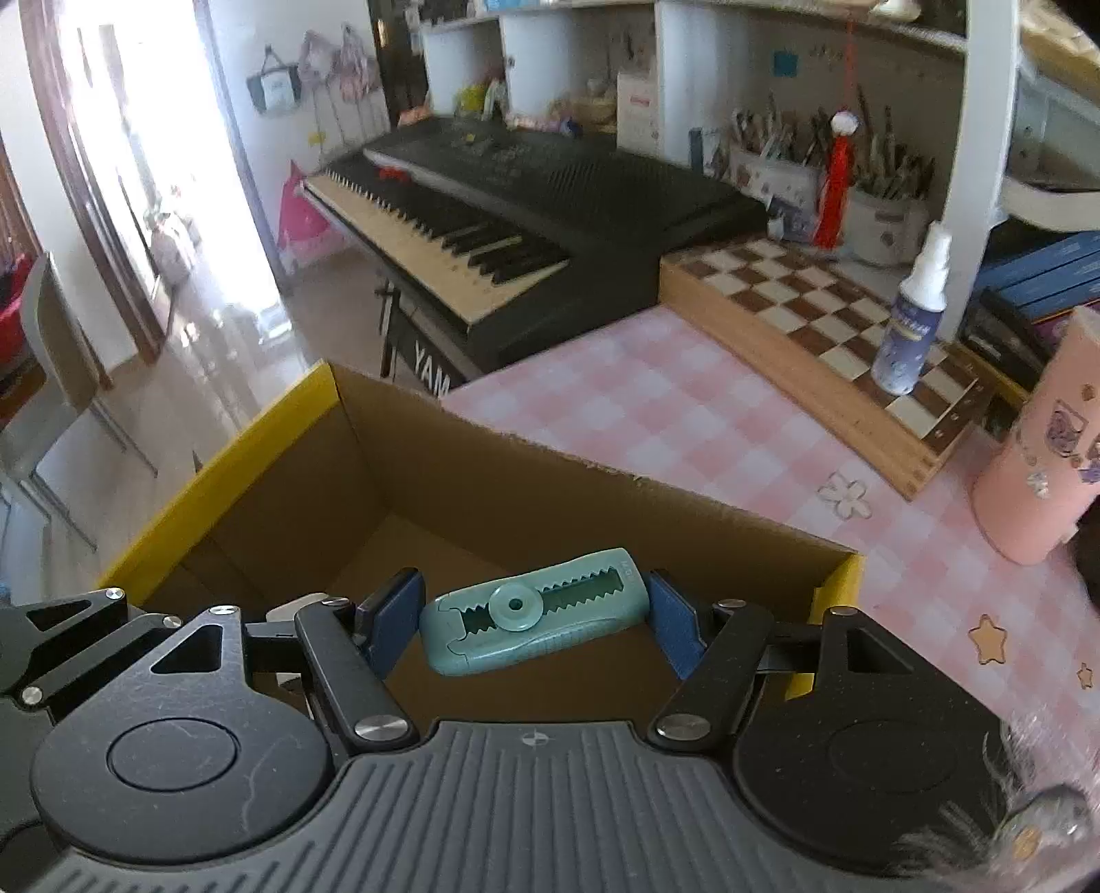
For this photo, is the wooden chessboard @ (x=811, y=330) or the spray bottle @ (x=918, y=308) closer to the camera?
the spray bottle
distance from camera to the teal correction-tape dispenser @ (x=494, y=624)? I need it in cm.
About 12.7 cm.
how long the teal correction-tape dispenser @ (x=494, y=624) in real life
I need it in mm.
60 mm or so.
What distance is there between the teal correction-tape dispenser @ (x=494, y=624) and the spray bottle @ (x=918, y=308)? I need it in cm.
It comes to 28.7 cm.
